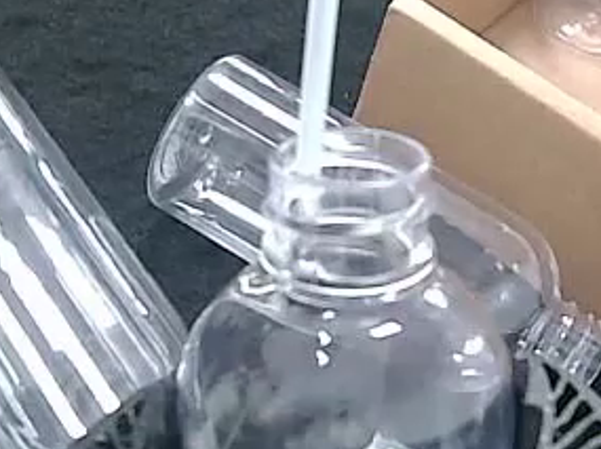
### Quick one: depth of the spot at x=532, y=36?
0.345 m

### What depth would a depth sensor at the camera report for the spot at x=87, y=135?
0.245 m

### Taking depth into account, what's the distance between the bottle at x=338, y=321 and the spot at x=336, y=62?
0.176 m

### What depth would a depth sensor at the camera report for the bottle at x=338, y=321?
0.119 m

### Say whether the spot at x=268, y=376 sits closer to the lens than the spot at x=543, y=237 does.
yes

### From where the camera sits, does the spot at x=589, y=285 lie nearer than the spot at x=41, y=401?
no

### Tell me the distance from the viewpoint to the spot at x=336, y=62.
0.284 m

